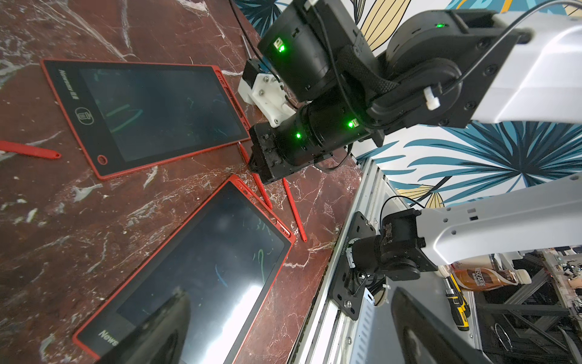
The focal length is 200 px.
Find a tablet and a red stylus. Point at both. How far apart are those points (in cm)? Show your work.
Tablet: pixel (148, 114), depth ≈ 27.2 cm
Red stylus: pixel (300, 225), depth ≈ 36.3 cm
Difference in the image plane ≈ 26.0 cm
Depth difference = 36.3 - 27.2 = 9.1 cm
Total distance = √(difference in the image plane² + depth difference²) = √(26.0² + 9.1²) = 27.5 cm
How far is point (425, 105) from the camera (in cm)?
14.4
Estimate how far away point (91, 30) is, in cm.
27.0
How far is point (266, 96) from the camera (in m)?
0.272
